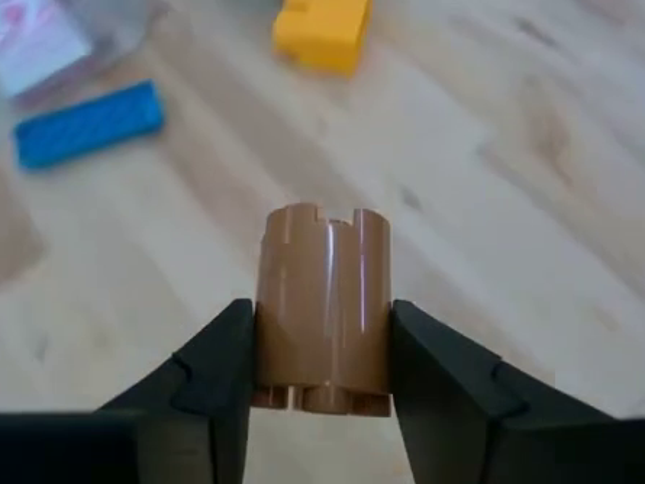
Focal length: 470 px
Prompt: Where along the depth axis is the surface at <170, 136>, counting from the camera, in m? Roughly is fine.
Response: 0.31 m

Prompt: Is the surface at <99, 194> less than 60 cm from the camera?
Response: Yes

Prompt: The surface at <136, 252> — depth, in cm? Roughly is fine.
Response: 28 cm

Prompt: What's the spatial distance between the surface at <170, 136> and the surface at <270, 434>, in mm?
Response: 197 mm

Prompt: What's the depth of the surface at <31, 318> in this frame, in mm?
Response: 262 mm

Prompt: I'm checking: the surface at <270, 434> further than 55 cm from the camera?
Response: No

